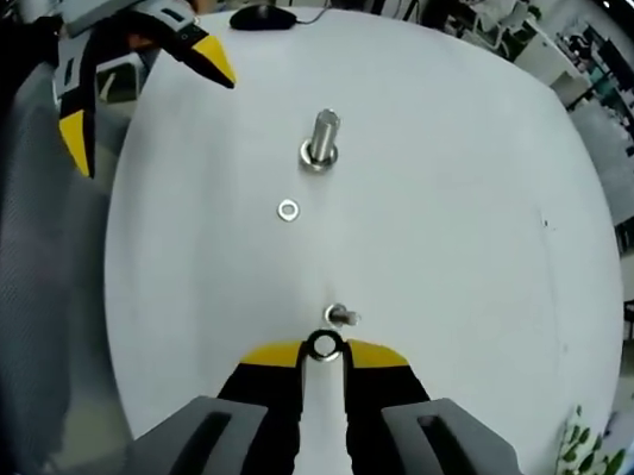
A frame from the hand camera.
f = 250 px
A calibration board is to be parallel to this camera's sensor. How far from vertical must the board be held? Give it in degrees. 73°.
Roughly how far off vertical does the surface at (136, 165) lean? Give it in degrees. 90°.
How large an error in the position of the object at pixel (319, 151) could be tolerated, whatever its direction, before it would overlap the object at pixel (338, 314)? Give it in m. 0.12 metres.
